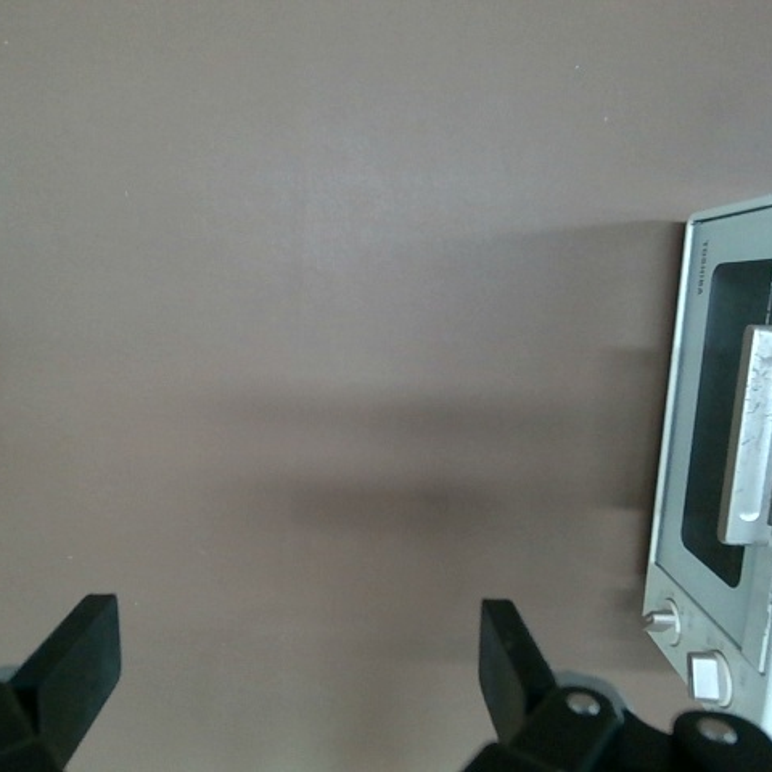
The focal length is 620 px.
A crop window starts centred on the image; to move it farther from the silver bar handle, should it slide left or right? Answer in JSON.
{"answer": "left"}
Hooking the silver bar handle and towing it leftward across the picture would take it which way, away from the centre or toward the centre? Answer in JSON.
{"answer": "toward the centre"}
